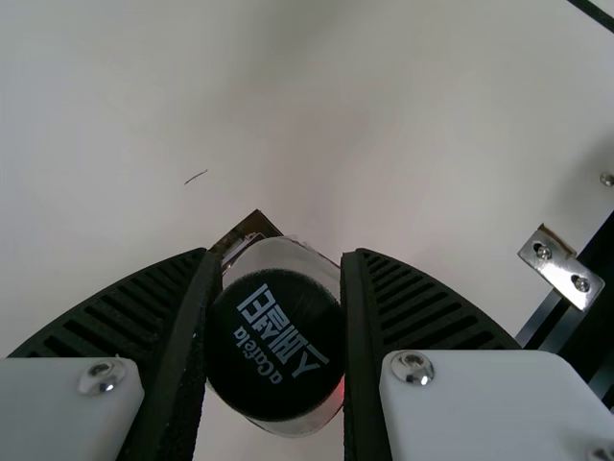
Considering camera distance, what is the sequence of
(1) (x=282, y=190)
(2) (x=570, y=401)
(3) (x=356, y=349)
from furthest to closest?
(1) (x=282, y=190) → (3) (x=356, y=349) → (2) (x=570, y=401)

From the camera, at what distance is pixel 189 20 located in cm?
36.1

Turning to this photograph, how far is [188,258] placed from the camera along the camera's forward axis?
116mm

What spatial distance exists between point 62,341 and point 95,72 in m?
0.34

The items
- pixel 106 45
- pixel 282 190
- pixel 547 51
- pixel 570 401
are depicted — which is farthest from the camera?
pixel 547 51

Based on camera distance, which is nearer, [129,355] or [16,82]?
[129,355]

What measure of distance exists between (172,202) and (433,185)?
226 millimetres

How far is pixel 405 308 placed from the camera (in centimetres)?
9.2

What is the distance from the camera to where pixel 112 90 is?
0.34 m

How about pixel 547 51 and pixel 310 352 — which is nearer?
pixel 310 352

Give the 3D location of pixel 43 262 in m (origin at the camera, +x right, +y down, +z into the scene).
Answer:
(-0.210, 0.030, 0.296)

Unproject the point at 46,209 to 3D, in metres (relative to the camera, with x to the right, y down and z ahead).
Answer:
(-0.216, -0.012, 0.307)

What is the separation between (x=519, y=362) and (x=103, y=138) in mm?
352

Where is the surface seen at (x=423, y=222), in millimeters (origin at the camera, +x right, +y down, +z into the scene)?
(100, -2, 321)

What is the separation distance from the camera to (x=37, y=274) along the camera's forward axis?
293 millimetres

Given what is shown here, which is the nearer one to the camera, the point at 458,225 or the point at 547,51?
the point at 458,225

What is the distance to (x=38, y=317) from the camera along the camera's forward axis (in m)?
0.28

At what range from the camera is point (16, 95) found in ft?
1.09

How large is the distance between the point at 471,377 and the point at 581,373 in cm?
31.4

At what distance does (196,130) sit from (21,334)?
21.1cm

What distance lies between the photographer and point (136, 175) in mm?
318

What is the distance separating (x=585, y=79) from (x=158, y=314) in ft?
1.47

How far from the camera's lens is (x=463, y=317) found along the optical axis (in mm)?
87
